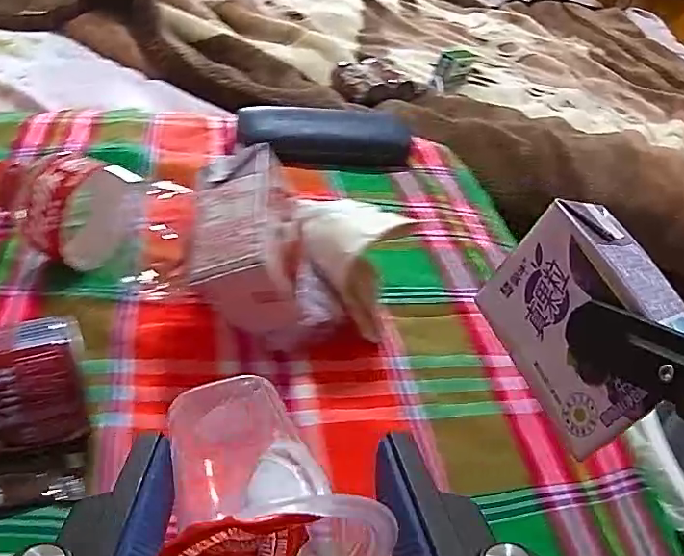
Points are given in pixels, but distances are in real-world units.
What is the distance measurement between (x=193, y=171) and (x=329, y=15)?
797 millimetres

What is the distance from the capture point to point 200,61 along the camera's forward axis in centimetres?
68.0

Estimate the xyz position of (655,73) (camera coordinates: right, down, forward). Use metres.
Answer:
(0.811, -0.518, 1.297)

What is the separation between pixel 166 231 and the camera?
346mm

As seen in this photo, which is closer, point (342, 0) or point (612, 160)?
point (612, 160)

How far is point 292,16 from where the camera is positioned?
3.308 ft

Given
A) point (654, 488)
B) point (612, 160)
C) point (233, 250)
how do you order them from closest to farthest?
point (233, 250), point (654, 488), point (612, 160)

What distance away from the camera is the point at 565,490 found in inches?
9.93

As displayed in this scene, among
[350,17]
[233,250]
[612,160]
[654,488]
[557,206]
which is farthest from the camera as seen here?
[350,17]

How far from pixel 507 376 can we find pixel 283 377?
120 millimetres

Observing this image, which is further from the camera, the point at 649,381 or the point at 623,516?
the point at 623,516

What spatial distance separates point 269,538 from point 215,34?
85.5 cm

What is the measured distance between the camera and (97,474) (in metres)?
0.210

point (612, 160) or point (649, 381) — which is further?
point (612, 160)

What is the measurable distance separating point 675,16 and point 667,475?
6.772 feet

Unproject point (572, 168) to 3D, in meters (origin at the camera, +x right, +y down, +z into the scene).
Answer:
(0.303, -0.142, 0.724)

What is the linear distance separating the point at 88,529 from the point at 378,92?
0.777 metres

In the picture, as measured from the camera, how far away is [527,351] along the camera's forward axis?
0.634 feet

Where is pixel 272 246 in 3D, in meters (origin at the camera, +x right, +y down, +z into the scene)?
(-0.029, -0.013, 0.250)

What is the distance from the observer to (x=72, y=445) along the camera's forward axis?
0.705 ft

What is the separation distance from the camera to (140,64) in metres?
0.745

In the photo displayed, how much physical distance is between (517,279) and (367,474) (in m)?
0.106

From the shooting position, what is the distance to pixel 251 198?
0.250 m
